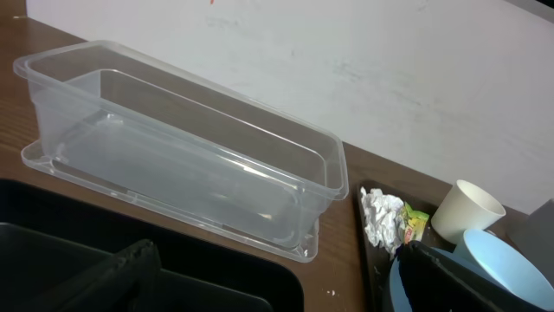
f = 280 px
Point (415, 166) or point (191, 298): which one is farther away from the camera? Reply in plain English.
Between point (415, 166) and point (191, 298), the object deeper in the scene is point (415, 166).
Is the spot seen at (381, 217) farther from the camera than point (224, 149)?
Yep
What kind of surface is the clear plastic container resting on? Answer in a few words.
A brown wooden-looking surface
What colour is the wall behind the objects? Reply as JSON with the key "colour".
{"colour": "white"}
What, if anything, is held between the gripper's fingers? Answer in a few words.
Nothing
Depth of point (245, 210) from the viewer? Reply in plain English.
The range from the camera to point (245, 210) is 0.296 m.
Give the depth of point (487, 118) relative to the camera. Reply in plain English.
The estimated depth of point (487, 118) from the camera is 0.588 m.
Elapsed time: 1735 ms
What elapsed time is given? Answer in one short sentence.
The elapsed time is 1735 ms.
